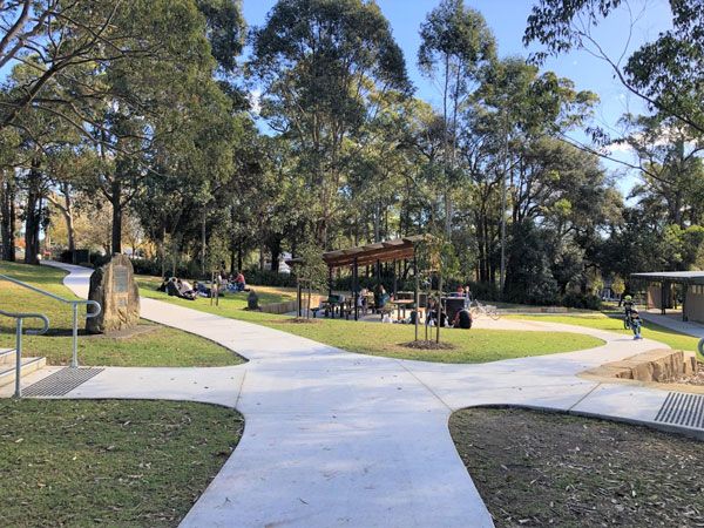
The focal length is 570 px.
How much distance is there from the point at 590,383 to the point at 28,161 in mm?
18437

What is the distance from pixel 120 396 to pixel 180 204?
35.7 meters

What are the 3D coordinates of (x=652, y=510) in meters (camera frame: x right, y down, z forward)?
(1.87, 1.54, 3.53)

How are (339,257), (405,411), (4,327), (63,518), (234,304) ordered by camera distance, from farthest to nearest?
(234,304), (339,257), (4,327), (405,411), (63,518)

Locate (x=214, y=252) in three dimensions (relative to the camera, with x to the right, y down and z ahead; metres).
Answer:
(-5.36, -0.43, 22.08)

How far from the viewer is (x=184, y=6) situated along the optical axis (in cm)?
1141

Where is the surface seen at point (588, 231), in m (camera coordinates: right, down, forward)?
(18.32, -2.50, 44.00)

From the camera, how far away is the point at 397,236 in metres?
54.3

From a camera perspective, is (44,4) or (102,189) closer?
(44,4)

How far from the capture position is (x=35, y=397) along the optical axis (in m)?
5.93

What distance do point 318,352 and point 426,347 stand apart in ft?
7.23

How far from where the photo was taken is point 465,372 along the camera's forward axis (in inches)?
316

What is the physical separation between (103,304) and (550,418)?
8117 mm

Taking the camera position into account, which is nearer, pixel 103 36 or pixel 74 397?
pixel 74 397

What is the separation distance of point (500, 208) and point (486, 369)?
4131 cm

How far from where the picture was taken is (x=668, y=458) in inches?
179

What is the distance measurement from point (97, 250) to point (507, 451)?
69.0 metres

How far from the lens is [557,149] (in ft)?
134

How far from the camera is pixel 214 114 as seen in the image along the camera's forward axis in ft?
43.0

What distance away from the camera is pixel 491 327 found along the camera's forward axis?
57.2ft

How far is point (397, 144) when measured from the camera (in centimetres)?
3938

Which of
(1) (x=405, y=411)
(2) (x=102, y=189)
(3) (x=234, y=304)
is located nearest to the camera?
(1) (x=405, y=411)
